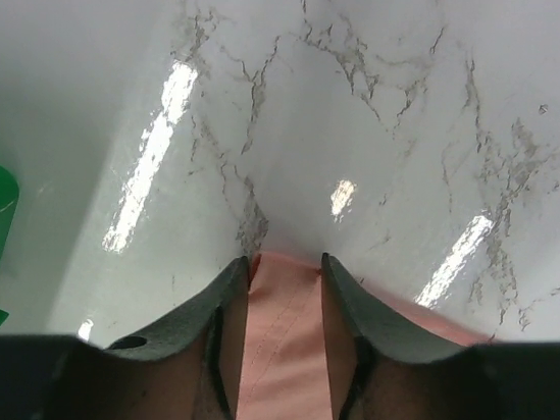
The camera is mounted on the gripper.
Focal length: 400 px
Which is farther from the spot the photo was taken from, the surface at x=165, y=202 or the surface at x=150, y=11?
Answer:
the surface at x=165, y=202
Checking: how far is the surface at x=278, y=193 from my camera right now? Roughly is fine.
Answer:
0.14 metres
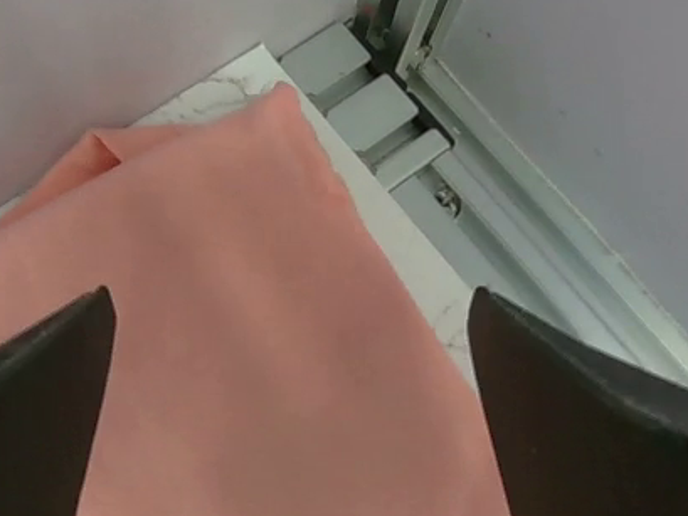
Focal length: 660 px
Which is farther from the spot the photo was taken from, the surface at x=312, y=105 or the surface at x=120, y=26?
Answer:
the surface at x=312, y=105
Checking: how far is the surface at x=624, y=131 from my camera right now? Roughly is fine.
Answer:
0.22 metres
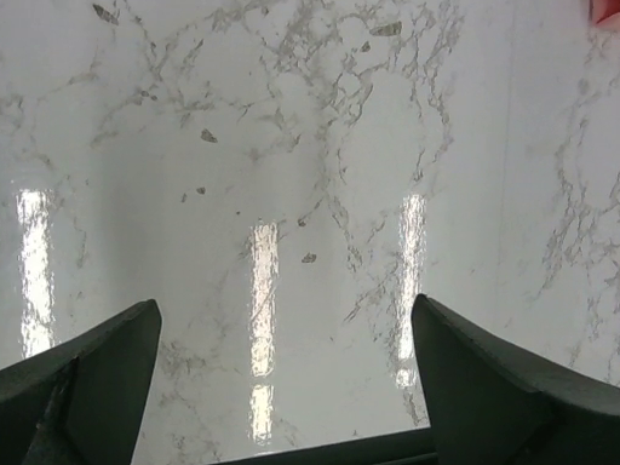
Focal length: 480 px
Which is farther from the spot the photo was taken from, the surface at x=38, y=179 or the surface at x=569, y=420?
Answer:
the surface at x=38, y=179
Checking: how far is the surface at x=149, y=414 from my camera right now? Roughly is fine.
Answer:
0.29 metres
